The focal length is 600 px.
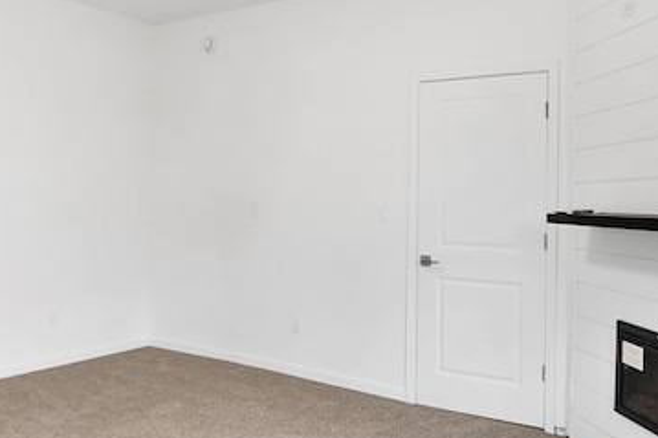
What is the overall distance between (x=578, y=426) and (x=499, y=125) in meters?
1.68

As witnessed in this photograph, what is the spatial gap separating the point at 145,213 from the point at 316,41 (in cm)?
219

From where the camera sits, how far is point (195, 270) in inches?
197

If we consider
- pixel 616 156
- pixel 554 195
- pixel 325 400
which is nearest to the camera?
pixel 616 156

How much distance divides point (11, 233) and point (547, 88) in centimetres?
374

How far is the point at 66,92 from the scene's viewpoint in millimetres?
4773

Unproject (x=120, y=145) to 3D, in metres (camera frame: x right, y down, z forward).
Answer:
(-1.68, -0.60, 5.12)

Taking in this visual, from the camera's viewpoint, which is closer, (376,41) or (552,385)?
(552,385)

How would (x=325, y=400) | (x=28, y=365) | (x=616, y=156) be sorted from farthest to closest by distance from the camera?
(x=28, y=365), (x=325, y=400), (x=616, y=156)

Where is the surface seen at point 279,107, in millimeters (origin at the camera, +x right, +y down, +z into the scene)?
(-345, -820, 4431)

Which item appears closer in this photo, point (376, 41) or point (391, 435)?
point (391, 435)

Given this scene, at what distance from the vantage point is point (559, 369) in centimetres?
313

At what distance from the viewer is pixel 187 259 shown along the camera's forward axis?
5066 millimetres

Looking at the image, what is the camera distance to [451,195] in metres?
3.55

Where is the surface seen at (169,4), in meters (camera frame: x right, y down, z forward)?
(-1.19, -1.63, 4.69)

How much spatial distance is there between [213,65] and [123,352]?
2.43 metres

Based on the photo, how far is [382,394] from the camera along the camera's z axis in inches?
151

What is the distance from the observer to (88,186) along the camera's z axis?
493 cm

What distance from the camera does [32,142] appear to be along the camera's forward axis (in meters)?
4.59

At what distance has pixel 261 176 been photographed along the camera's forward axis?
4.55 meters

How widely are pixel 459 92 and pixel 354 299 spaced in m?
1.52

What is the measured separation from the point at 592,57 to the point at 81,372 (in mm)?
3959

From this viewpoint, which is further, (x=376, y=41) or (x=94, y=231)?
(x=94, y=231)
